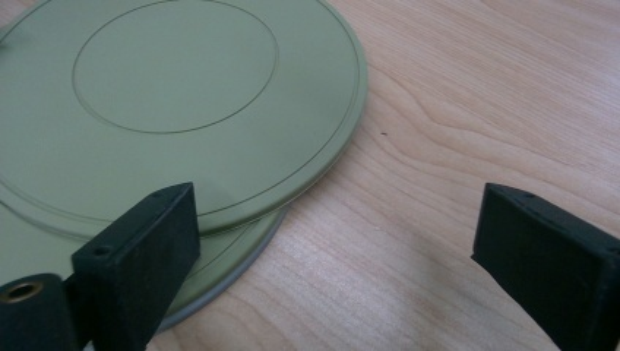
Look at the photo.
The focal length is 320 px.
Operator: Could you tell me how far apart pixel (595,110) and pixel (607,228) really are (cm)? Answer in JSON.
Robot: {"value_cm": 6.5}
Operator: Farther one, pixel (284,331) or pixel (603,28)? Answer in JSON.
Robot: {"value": "pixel (603,28)"}
Operator: Estimate depth: pixel (607,228). Answer in cm. Answer in JSON.
Robot: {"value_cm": 12.1}
